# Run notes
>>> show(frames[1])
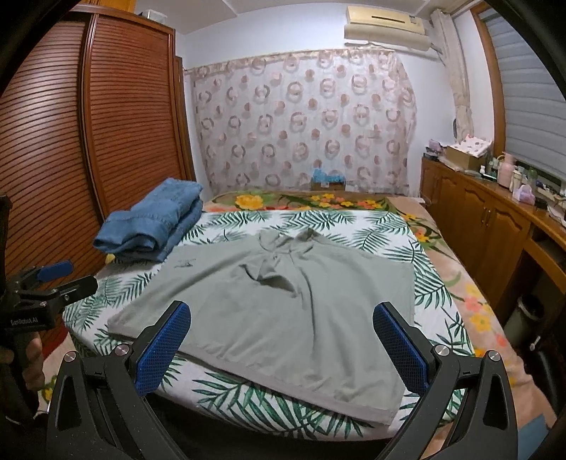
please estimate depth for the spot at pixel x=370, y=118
65.4 inches
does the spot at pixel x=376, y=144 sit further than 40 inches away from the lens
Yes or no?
yes
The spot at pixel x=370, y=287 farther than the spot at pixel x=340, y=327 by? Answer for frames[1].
2.0 inches
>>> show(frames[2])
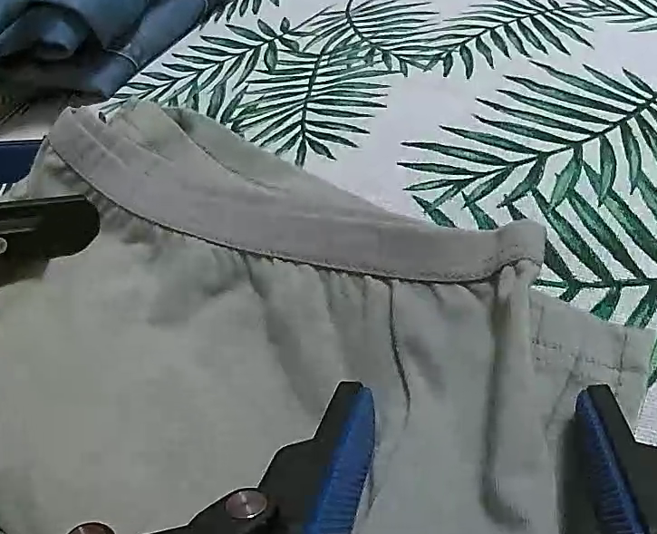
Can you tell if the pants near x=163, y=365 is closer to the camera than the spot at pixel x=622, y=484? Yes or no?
no
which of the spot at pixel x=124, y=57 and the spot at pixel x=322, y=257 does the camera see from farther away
the spot at pixel x=124, y=57
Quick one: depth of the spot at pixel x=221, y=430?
5.5 inches
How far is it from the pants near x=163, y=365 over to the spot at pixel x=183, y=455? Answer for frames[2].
1.1 inches
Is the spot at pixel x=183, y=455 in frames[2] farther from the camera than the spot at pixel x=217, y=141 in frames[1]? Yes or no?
no
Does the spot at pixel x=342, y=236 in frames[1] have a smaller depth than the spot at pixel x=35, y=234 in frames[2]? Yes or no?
no
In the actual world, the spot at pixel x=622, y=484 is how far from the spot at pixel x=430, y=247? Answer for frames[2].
3.4 inches
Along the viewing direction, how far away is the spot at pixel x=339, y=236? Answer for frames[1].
15.5 inches
